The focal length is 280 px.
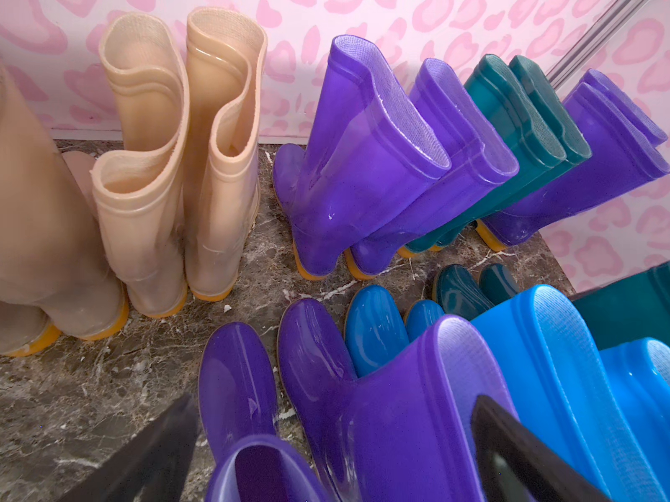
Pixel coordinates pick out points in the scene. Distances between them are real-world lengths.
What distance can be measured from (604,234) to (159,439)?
0.879 meters

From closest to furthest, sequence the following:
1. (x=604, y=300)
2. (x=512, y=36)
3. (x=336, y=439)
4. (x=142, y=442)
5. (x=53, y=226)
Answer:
(x=142, y=442) → (x=53, y=226) → (x=336, y=439) → (x=604, y=300) → (x=512, y=36)

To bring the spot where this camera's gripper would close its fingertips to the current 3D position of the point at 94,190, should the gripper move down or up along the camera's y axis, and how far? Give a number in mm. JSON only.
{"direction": "up", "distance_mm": 77}

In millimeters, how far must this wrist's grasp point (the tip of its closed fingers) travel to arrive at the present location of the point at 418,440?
89

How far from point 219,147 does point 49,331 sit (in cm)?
29.4

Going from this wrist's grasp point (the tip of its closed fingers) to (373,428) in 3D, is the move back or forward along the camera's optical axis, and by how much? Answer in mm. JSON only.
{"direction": "forward", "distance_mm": 110}

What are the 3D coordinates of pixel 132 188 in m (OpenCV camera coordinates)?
(-0.107, -0.031, 0.147)

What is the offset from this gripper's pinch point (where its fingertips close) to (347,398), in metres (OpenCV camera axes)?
(0.012, 0.077, 0.165)

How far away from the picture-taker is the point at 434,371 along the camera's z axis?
0.144 metres

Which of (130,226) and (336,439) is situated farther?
(336,439)

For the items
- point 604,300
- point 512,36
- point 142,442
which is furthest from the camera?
point 512,36

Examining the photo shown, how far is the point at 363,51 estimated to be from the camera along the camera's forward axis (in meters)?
0.262

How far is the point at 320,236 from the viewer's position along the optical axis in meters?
0.357

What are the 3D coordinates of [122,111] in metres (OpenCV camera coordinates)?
(-0.150, -0.093, 0.197)

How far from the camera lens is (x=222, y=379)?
0.306m

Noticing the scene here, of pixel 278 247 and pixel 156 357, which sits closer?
pixel 156 357

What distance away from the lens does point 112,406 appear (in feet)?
0.988

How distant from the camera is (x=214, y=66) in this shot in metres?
0.219

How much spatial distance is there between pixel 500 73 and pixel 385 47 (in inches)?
9.31

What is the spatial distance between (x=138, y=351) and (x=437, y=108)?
16.54 inches

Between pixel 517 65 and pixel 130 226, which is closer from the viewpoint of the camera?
pixel 130 226

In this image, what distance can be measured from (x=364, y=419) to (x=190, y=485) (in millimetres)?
217

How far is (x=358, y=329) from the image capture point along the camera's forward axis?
1.298 ft

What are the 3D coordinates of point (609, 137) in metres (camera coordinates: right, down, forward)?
(0.405, -0.156, 0.417)

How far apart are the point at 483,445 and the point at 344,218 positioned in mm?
249

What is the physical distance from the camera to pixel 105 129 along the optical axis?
0.455 metres

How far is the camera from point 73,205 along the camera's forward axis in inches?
8.10
